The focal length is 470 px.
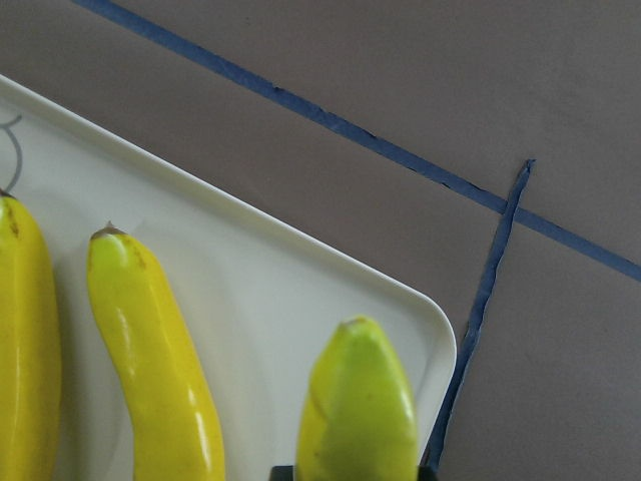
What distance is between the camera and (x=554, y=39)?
1.053 feet

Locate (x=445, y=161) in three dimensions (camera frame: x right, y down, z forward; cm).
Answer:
(7.8, -5.1, 29.2)

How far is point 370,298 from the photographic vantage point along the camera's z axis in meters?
0.269

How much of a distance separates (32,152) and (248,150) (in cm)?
11.0

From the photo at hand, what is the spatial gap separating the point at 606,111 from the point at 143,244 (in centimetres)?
31.7

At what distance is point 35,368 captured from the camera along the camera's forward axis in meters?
0.202

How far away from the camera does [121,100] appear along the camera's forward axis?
25.2 centimetres

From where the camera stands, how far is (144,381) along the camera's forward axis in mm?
206

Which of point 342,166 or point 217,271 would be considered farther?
point 342,166

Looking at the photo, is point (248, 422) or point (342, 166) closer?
point (248, 422)

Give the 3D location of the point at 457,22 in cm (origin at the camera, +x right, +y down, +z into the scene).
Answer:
(8.9, -14.5, 30.5)

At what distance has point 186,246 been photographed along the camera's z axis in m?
0.250

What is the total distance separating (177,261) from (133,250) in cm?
3.5

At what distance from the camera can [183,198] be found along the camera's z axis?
252mm

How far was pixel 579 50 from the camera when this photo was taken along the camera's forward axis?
0.325 meters

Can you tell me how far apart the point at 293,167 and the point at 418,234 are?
85 mm

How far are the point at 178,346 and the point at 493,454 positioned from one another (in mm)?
195

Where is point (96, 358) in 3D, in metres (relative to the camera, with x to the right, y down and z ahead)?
(-0.113, 0.058, 0.235)

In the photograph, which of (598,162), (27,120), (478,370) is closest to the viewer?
(27,120)

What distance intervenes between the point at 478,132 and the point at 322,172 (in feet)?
0.354

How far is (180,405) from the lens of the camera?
208 mm

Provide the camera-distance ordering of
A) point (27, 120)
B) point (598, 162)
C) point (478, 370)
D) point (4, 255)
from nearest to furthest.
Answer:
point (4, 255), point (27, 120), point (478, 370), point (598, 162)

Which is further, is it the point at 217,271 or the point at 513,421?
the point at 513,421
